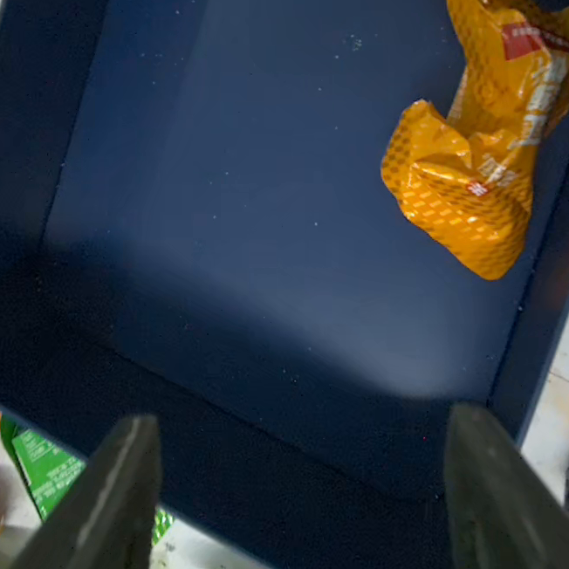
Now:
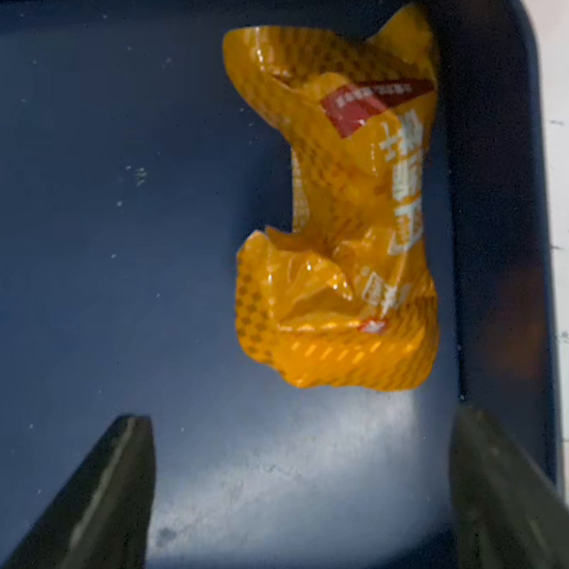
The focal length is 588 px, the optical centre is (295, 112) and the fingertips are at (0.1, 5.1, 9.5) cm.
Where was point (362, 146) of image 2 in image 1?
[518, 72]
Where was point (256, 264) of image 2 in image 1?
[413, 120]
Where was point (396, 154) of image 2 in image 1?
[539, 81]
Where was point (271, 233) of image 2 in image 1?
[432, 107]
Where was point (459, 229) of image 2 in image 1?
[567, 180]
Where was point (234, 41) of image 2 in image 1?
out of view
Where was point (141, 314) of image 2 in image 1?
[323, 132]
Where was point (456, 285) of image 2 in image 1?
[550, 218]
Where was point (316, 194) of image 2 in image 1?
[471, 104]
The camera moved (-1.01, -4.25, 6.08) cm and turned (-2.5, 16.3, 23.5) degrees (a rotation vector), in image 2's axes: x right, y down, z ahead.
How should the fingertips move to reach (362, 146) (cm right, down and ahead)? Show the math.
In image 1: (518, 72)
Lens distortion: small
With the camera's turn undone = (518, 72) rotated by (2.5, -16.3, -23.5) degrees = (309, 1)
Shift in y = 1 − 146 = -145 px
Pixels from centre = 1 − 112 = -111 px
Depth = (focal length × move down − pixels from centre × move ahead) ÷ shift = (588 × (-4.25) − (-111) × 6.08) ÷ (-145) = (-2499 − (-674.88)) ÷ (-145) = -1824.12 ÷ (-145) = 12.6 cm
Right of the camera = (x − centre x) × depth ÷ focal length = (362 − 295) × 12.6 ÷ 588 = 1.4 cm
Down from the camera = (y − centre y) × depth ÷ focal length = (146 − 112) × 12.6 ÷ 588 = 0.7 cm
Offset = (right, down, depth) − fingertips = (1.4, 0.7, 12.6) − (0.1, 5.1, 9.5) = (1.3, -4.4, 3.1) cm
Between the fingers? no
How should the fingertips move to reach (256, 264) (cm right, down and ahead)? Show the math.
In image 1: (413, 120)
Lens distortion: small
With the camera's turn undone = (413, 120) rotated by (2.5, -16.3, -23.5) degrees = (237, 82)
Shift in y = 82 − 264 = -182 px
Pixels from centre = 82 − 112 = -30 px
Depth = (focal length × move down − pixels from centre × move ahead) ÷ shift = (588 × (-4.25) − (-30) × 6.08) ÷ (-182) = (-2499 − (-182.4)) ÷ (-182) = -2316.6 ÷ (-182) = 12.7 cm
Right of the camera ≈ -0.8 cm
Down from the camera ≈ 3.1 cm
Offset = (right, down, depth) − fingertips = (-0.8, 3.1, 12.7) − (0.1, 5.1, 9.5) = (-0.9, -2.0, 3.2) cm
Between the fingers? no
